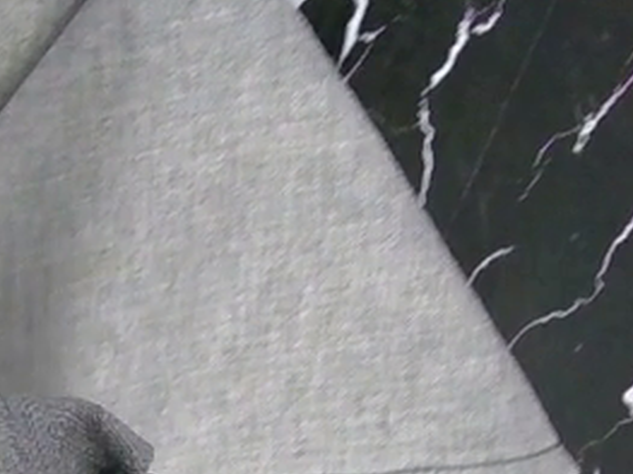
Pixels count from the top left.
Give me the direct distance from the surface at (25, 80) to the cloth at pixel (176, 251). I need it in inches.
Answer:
approx. 2.0 inches
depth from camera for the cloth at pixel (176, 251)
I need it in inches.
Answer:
approx. 8.5 inches
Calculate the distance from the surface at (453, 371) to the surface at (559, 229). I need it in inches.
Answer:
approx. 2.1 inches
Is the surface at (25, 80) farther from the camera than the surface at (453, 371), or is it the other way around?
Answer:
the surface at (453, 371)
